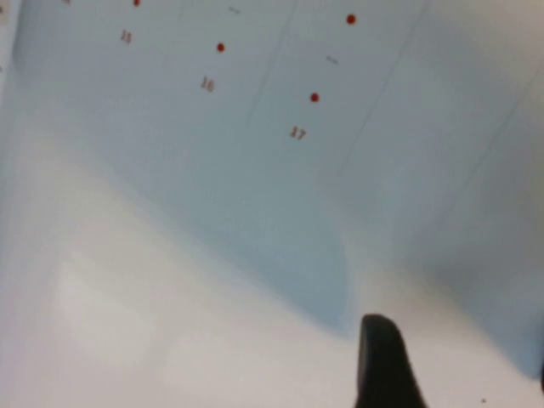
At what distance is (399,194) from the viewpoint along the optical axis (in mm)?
133

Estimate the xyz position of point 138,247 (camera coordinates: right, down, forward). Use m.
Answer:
(-0.044, 0.011, 0.172)

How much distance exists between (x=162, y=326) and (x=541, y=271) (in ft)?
0.38

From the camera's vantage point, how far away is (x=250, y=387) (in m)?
0.16

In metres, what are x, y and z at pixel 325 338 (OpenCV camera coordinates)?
(0.016, 0.036, 0.149)

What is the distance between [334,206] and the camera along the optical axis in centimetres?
14.0

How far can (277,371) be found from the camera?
0.519 feet

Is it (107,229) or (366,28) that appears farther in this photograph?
(107,229)

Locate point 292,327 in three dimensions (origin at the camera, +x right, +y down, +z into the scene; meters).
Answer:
(0.007, 0.033, 0.153)

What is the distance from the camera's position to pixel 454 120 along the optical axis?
0.12m

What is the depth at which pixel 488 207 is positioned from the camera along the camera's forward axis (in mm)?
126

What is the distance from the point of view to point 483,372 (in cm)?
13.4

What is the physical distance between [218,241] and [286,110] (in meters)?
0.04

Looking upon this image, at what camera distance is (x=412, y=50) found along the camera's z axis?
0.411 ft

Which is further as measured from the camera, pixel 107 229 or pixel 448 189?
pixel 107 229

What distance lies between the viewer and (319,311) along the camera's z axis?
0.15 meters

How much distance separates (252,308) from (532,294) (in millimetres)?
76

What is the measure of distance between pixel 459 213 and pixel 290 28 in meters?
0.06

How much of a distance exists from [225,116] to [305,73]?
0.087 feet

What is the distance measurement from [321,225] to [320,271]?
0.01 meters
